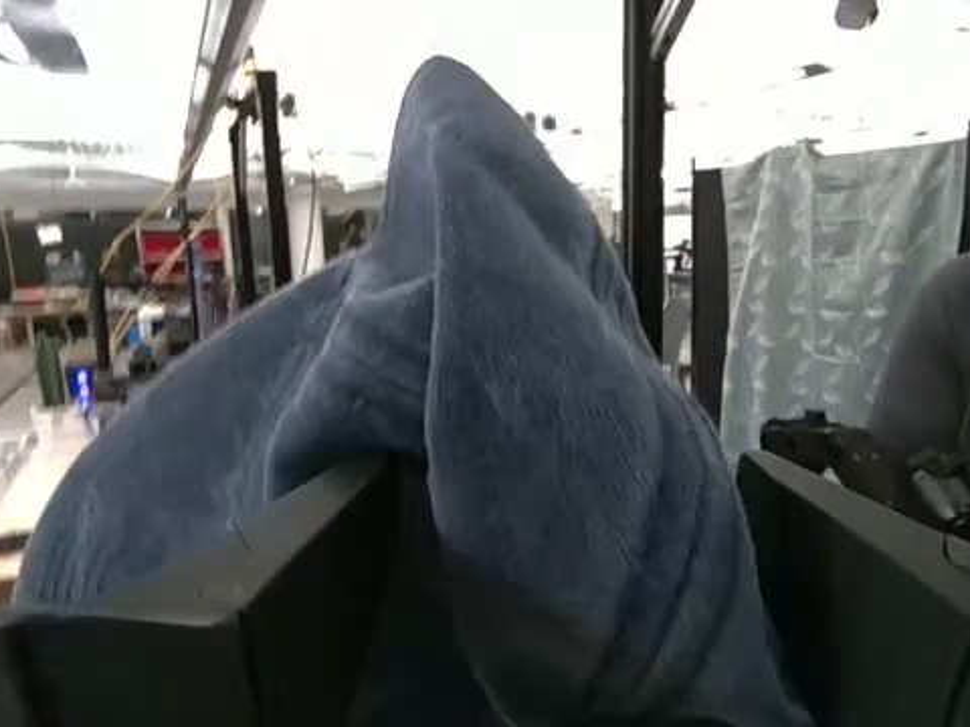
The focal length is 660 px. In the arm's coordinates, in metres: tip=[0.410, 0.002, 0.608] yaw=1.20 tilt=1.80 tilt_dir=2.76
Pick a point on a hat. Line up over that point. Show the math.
Hat: at (518, 406)
Where the gripper would land: (582, 483)
Gap right in the image ≈ -0.009 m
Gap up in the image ≈ -0.018 m, ignoring height (the point only appears above the landing spot because of the viewpoint)
Image right, in the arm's axes = (cos(yaw), sin(yaw)) = (cos(1.20), sin(1.20)) = (0.362, 0.932)
Image up, in the arm's axes = (-sin(yaw), cos(yaw)) = (-0.932, 0.362)
Move = gap right × image right + gap up × image up = -0.009 × (0.362, 0.932) + (-0.018) × (-0.932, 0.362) = (0.014, -0.015) m
Goal = tip + move = (0.410, 0.002) + (0.014, -0.015) = (0.424, -0.013) m
Length of the move = √(0.014² + (-0.015)²) = 0.021 m
Lined up before moving (within 0.02 m)? 0.021 ≥ 0.02, so no
